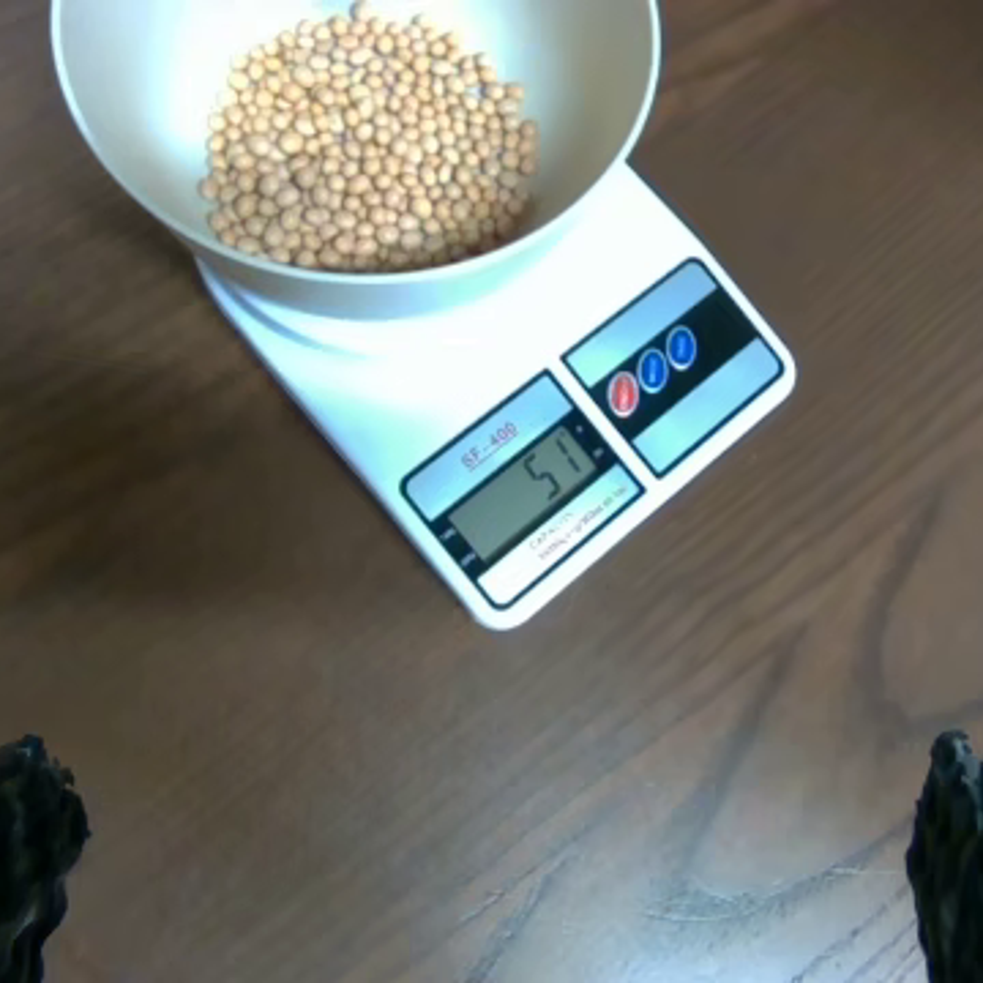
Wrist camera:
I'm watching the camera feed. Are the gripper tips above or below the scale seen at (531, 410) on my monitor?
Below.
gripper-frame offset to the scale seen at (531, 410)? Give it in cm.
Right: 1.0 centimeters / down: 3.7 centimeters / forward: 21.5 centimeters.
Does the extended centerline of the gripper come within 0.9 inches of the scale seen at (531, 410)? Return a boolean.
False
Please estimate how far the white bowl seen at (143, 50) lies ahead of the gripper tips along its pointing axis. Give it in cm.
22.7 centimeters.
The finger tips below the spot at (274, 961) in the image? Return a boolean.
False.
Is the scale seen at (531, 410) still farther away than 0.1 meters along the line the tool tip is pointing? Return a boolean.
True
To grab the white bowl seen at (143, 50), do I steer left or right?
Left.
